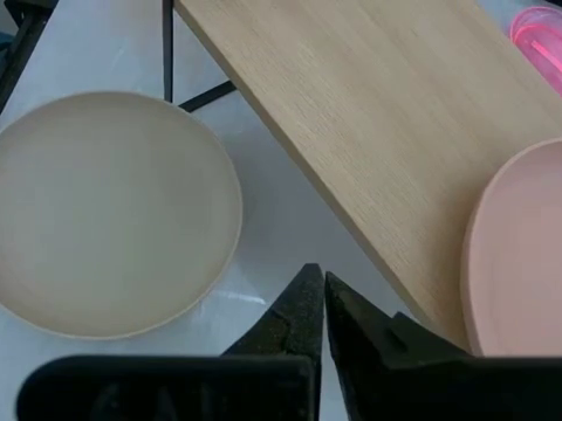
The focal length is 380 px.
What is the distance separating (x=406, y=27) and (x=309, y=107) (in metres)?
0.10

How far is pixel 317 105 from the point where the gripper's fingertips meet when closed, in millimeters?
132

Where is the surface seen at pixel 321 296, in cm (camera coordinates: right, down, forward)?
(0.9, 1.9, 8.3)

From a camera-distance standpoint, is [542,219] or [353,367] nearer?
[353,367]

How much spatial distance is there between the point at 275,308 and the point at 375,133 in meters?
0.16

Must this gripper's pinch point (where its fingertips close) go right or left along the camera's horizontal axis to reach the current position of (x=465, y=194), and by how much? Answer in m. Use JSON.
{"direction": "right", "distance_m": 0.096}

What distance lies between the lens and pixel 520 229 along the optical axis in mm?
219

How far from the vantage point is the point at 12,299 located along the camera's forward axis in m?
0.26

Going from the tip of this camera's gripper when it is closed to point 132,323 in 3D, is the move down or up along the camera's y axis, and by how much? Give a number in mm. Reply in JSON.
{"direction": "down", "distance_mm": 65}

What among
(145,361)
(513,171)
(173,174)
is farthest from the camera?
(173,174)

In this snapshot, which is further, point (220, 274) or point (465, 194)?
point (220, 274)

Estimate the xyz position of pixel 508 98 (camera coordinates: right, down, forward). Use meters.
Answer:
(0.149, -0.073, 0.246)

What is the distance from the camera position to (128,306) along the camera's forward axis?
28.9 centimetres

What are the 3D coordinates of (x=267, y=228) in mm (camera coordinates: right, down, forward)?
(-12, 16, 337)

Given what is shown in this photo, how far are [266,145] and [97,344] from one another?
0.22 metres

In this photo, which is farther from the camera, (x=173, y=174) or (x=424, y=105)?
(x=173, y=174)

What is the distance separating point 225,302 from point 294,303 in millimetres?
243

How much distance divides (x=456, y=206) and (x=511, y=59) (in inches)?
4.89

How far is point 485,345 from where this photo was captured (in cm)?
18.4

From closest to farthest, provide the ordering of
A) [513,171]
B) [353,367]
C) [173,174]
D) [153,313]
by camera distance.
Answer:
[353,367] < [513,171] < [153,313] < [173,174]

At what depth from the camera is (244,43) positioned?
0.709 ft

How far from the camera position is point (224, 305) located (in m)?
0.31

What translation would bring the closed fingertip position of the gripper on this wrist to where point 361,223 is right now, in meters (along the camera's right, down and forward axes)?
(0.032, -0.012, 0.089)

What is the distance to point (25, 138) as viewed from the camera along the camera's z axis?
0.29 metres

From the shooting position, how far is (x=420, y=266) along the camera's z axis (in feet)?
0.65

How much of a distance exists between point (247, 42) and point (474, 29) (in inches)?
6.26

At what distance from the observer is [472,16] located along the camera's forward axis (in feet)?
0.85
